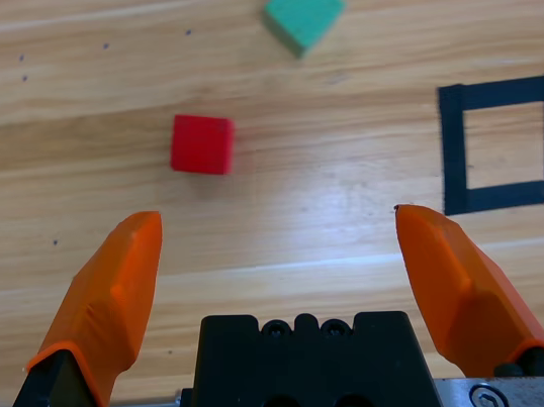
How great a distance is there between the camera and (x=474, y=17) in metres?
0.308

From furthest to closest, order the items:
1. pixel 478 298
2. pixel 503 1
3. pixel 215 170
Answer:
1. pixel 503 1
2. pixel 215 170
3. pixel 478 298

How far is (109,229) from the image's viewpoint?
32.6 cm

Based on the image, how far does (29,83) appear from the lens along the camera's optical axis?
30.9cm

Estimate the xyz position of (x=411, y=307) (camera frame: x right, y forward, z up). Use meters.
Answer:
(0.117, 0.340, -0.088)

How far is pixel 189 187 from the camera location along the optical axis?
32.3cm

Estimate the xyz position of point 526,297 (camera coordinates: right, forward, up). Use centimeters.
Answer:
(21.3, 34.0, -7.9)

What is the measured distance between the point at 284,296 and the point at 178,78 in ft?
0.651

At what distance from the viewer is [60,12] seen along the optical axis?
0.990 feet

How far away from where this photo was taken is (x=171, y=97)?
0.313 meters

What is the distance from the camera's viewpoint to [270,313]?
33.9 cm

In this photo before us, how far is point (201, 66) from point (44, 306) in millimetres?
245

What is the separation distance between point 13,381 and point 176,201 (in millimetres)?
223

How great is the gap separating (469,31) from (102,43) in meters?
0.285

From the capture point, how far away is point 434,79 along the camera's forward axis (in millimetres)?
314

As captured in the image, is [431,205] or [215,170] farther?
[431,205]

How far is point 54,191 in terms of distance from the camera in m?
0.321

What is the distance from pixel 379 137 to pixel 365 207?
0.187ft

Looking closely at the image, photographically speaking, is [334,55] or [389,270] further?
[389,270]

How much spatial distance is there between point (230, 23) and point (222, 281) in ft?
0.681

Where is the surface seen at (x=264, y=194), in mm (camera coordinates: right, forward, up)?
(-7, 325, 7)

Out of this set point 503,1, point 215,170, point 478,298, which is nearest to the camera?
point 478,298
